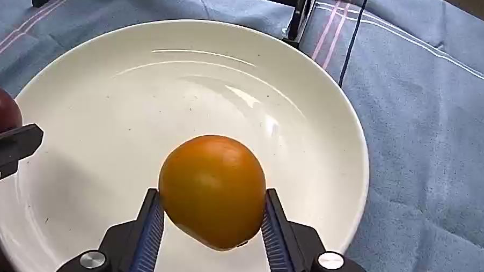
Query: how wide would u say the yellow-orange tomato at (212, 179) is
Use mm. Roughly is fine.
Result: 39
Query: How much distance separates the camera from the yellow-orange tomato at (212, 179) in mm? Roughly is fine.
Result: 102
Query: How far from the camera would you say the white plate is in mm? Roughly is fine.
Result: 257
